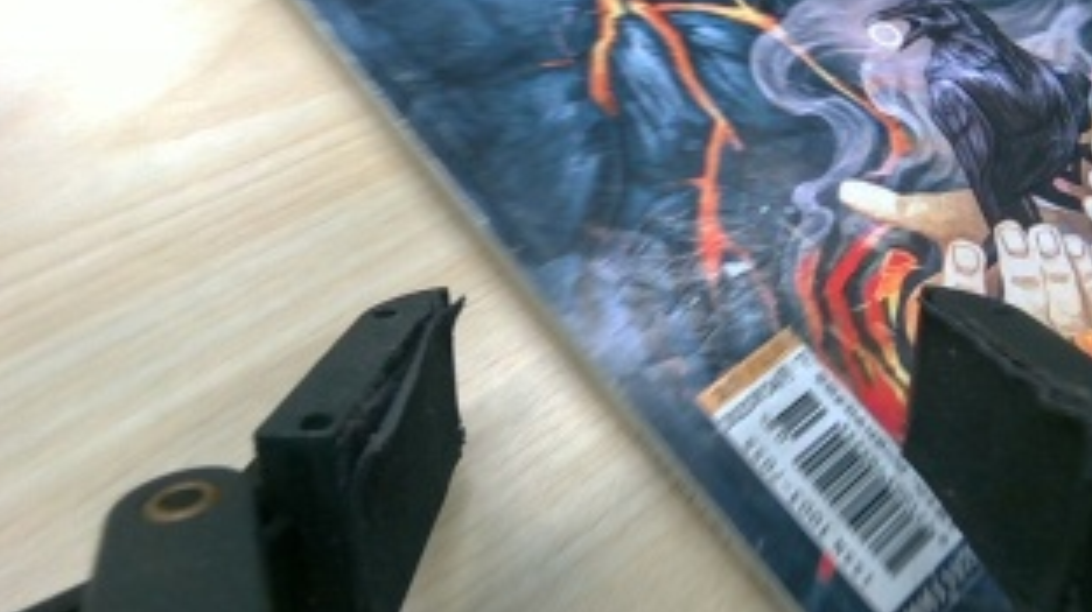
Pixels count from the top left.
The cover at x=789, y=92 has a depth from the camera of 14.7 centimeters.
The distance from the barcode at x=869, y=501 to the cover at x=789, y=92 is 7.8 centimeters.
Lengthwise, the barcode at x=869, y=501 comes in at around 2.1 centimeters.
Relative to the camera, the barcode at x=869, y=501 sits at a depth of 10.9 centimeters.
